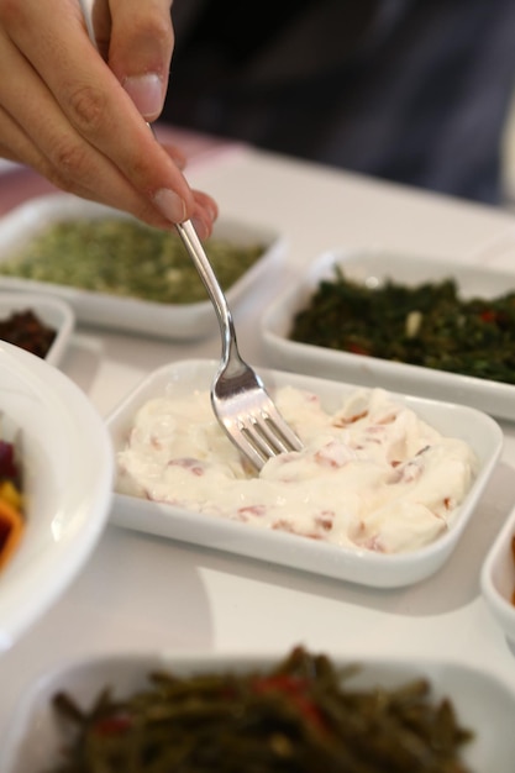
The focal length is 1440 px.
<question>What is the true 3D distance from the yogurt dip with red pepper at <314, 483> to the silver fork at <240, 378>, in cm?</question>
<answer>7.5 centimeters.</answer>
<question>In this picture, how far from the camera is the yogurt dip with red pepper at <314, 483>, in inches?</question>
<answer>19.8 inches.</answer>
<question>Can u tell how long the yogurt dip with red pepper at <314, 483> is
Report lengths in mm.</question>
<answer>125 millimeters.</answer>
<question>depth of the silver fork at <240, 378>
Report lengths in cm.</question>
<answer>56.3 centimeters.</answer>
